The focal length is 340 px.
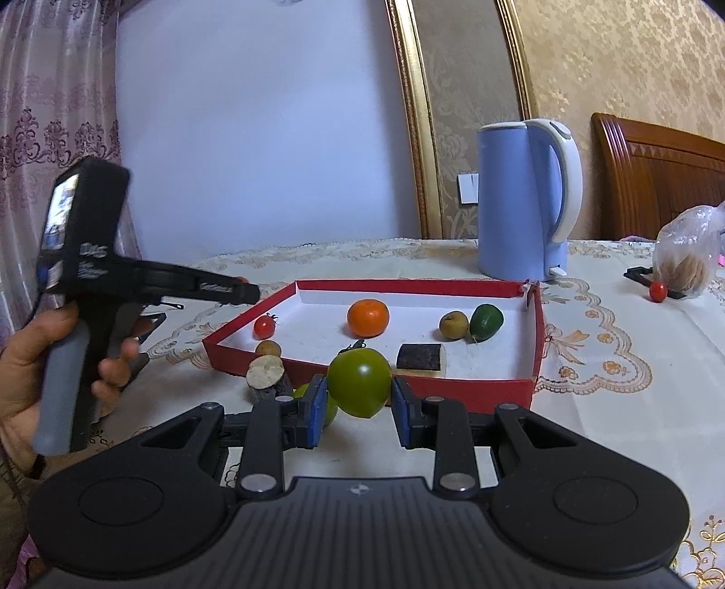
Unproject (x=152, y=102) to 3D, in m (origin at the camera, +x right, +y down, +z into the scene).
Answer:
(-0.872, -0.848, 1.049)

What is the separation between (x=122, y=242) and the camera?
1241 millimetres

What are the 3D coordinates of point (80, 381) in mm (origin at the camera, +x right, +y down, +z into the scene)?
(-173, 49, 154)

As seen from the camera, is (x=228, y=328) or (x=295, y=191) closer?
(x=228, y=328)

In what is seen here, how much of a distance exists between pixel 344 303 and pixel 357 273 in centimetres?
15.1

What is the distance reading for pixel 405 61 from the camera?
32.04 inches

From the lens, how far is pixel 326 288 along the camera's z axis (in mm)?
463

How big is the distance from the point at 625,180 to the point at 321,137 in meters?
1.014

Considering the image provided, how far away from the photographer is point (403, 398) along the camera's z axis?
112 mm

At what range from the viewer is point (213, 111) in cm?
104.9

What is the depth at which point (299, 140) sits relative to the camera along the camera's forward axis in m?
1.058

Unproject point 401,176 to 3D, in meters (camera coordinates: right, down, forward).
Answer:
(0.139, -0.415, 1.052)

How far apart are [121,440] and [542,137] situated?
585 millimetres

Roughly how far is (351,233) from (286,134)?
0.423m

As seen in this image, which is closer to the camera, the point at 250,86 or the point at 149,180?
the point at 250,86

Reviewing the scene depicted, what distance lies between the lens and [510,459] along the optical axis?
66 mm

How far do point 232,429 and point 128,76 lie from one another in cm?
173.0

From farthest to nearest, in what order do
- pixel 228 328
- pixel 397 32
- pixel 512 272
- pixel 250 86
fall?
pixel 250 86 > pixel 397 32 > pixel 512 272 > pixel 228 328

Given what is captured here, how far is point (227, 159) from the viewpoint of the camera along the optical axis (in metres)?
1.114

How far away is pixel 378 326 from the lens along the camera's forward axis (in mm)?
350

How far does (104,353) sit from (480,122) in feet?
3.428

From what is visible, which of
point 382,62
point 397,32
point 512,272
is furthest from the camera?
point 382,62

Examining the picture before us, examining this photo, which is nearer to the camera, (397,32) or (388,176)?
(397,32)
